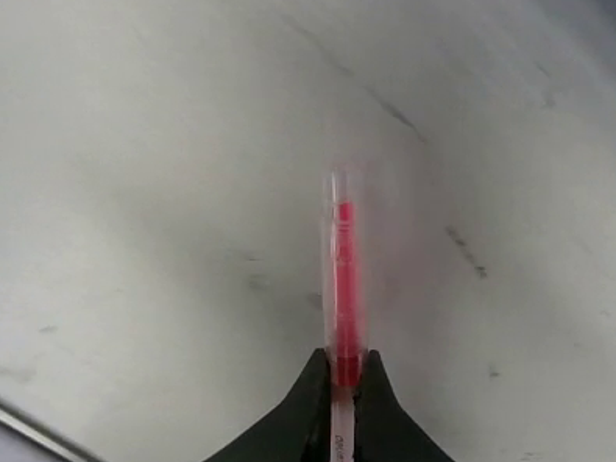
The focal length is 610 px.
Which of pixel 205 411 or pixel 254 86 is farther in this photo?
pixel 205 411

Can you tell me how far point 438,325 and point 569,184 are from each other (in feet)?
0.155

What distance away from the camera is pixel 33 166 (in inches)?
6.02

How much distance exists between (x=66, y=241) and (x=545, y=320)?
4.79 inches

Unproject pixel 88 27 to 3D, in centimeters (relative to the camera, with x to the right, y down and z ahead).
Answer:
(-4.4, -4.1, 13.4)

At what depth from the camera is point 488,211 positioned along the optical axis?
13.3 cm

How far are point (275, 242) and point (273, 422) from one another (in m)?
0.058

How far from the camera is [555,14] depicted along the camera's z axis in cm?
11.2

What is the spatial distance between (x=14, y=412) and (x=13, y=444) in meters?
0.014

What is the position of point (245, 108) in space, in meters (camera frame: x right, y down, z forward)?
(-0.013, -0.025, 0.134)

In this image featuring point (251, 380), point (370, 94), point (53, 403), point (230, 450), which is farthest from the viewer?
point (53, 403)

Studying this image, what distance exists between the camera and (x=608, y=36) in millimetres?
111

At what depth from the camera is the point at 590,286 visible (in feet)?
0.445

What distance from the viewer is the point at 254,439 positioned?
0.298 feet

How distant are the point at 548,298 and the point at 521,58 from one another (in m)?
0.056

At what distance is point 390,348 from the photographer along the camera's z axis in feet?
0.514

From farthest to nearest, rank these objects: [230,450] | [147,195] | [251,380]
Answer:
[251,380]
[147,195]
[230,450]

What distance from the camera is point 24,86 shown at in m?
0.143

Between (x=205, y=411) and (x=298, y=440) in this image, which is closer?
(x=298, y=440)

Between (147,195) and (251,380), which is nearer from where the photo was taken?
(147,195)

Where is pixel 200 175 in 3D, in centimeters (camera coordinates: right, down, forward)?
(-2.4, -1.2, 14.4)

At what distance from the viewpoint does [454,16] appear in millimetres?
116

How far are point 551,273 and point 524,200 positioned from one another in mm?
20
